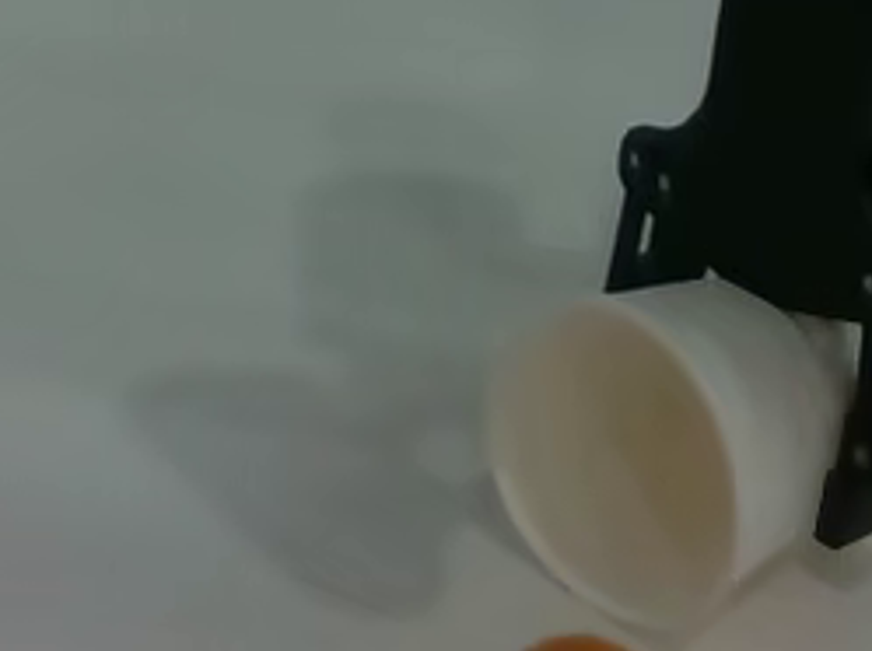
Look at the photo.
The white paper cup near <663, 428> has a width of 0.081 m.
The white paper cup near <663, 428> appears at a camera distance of 0.464 m.
